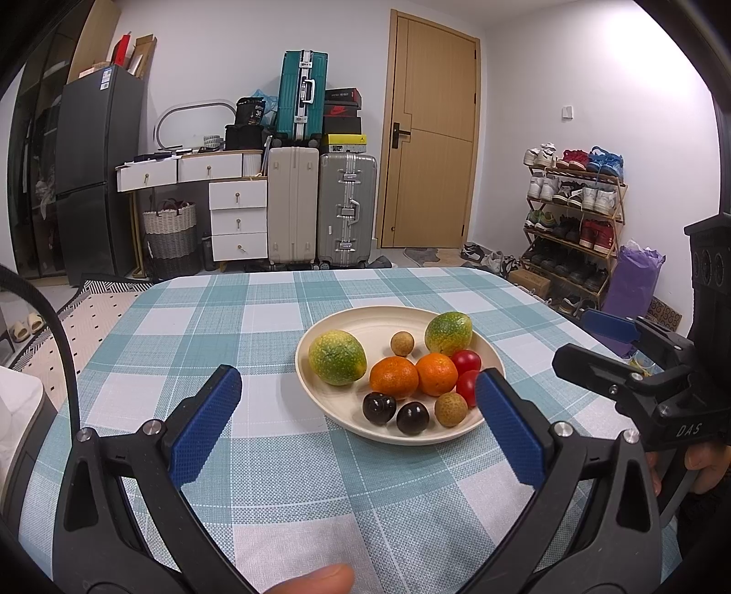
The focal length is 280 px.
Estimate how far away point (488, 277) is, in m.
0.660
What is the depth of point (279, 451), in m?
0.213
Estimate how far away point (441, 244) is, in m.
2.910
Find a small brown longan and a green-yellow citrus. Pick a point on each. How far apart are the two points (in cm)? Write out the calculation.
Small brown longan: at (402, 344), depth: about 34.3 cm
Green-yellow citrus: at (337, 357), depth: about 27.2 cm
Gap in the image plane: about 7.6 cm
Depth gap = 34.3 - 27.2 = 7.1 cm
Straight-line distance = sqrt(gap in the image plane^2 + depth gap^2) = sqrt(7.6^2 + 7.1^2) = 10.4 cm
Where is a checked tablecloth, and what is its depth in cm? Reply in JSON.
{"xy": [283, 462], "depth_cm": 20.3}
